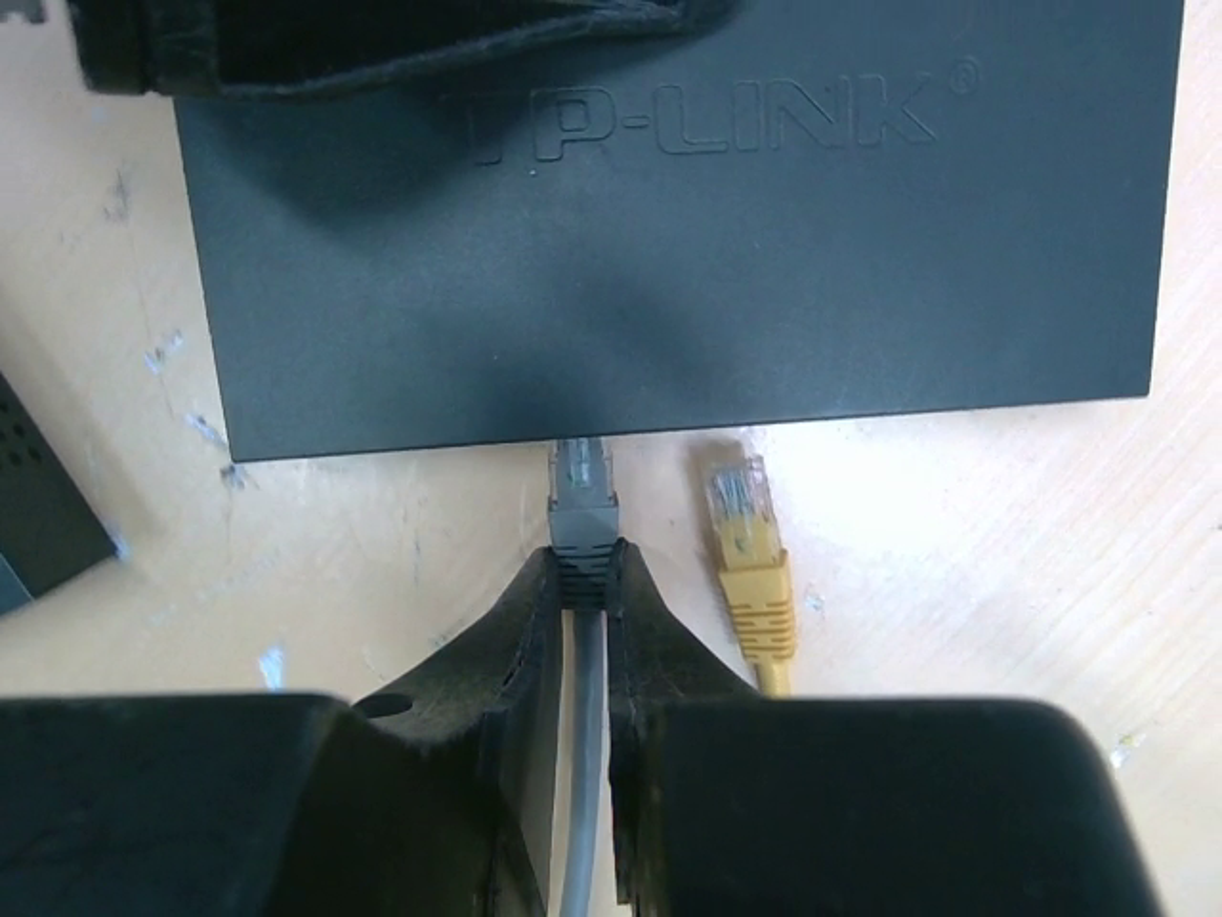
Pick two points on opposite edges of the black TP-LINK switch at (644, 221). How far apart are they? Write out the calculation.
Physical size ≈ 16.2 cm
Endpoints: (198, 255), (1165, 182)
Size in the image = √((1165 - 198)² + (255 - 182)²) = 970 px
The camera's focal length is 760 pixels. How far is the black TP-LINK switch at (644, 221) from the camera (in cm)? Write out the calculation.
Distance from the camera = focal length × physical size / size in the image = 760 × 16.2 / 970 = 12.7 cm
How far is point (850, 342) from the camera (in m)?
0.13
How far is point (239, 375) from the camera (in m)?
0.13
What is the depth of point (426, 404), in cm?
13.0
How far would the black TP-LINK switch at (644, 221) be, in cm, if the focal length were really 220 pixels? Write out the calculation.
Distance from the camera = focal length × physical size / size in the image = 220 × 16.2 / 970 = 3.7 cm
